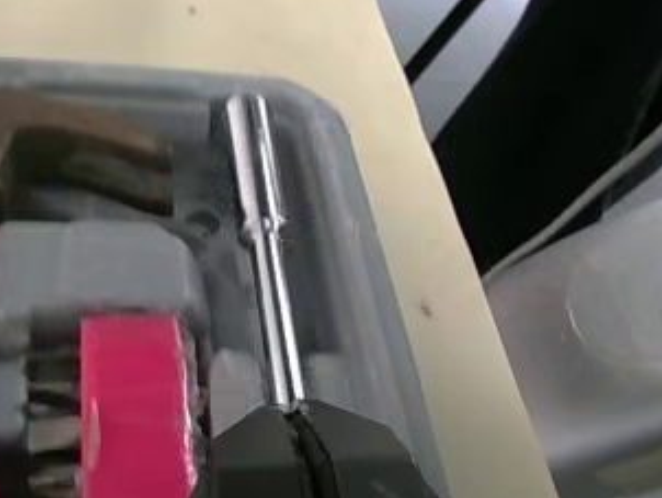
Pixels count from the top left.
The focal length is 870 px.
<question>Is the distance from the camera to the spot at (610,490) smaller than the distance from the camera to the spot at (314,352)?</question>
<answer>No.</answer>
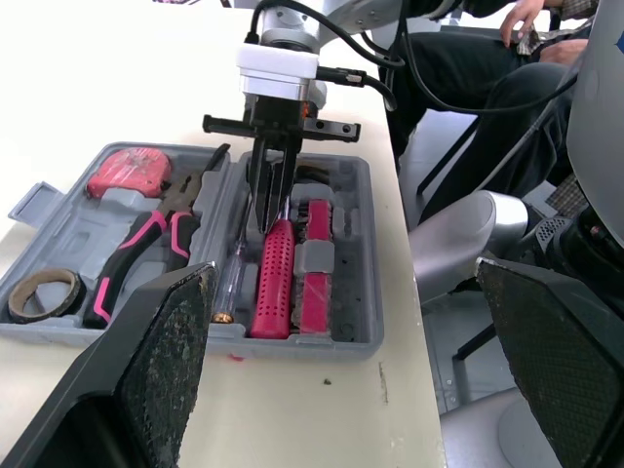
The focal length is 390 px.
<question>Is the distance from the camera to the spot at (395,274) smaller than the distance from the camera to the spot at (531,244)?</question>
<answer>Yes.</answer>
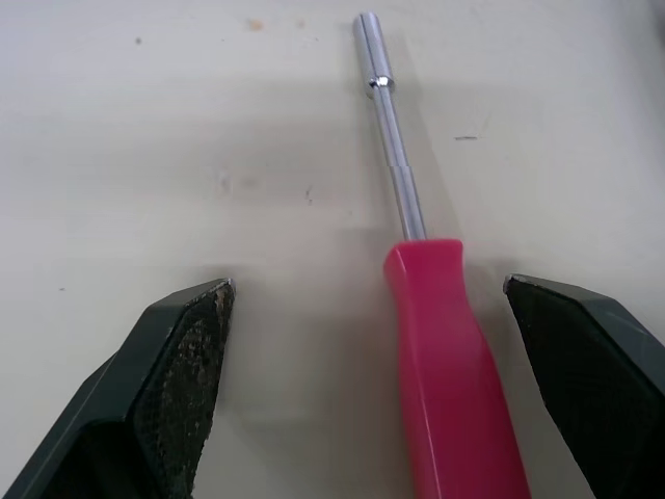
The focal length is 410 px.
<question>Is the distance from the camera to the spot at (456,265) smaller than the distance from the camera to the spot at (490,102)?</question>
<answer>Yes.</answer>
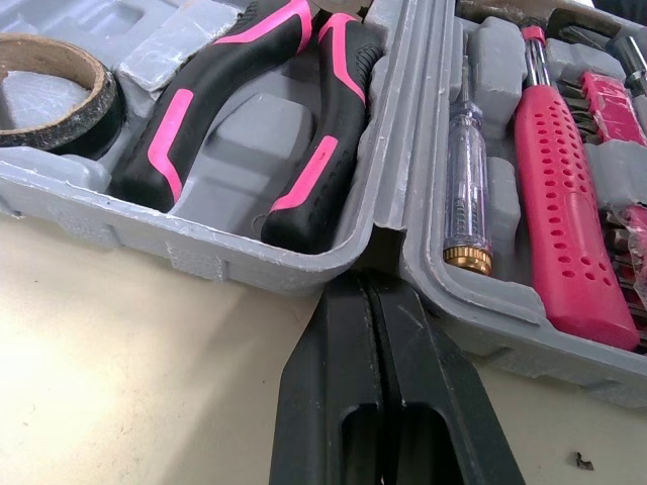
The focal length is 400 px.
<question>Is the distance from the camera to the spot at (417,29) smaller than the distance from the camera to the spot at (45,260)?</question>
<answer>No.</answer>
